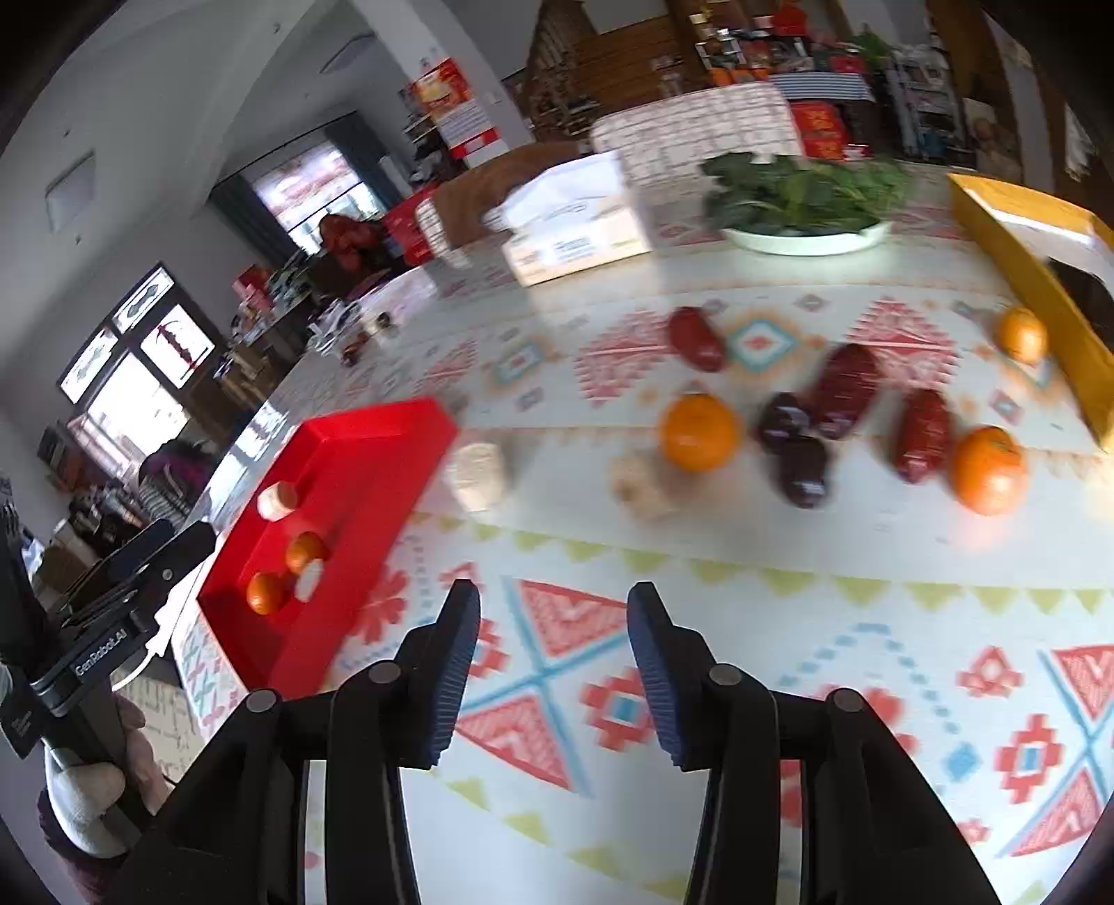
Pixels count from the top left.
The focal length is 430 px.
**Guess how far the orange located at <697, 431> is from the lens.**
17.1 cm

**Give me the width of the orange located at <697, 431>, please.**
3.4 cm

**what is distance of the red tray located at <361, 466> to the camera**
34.5 cm

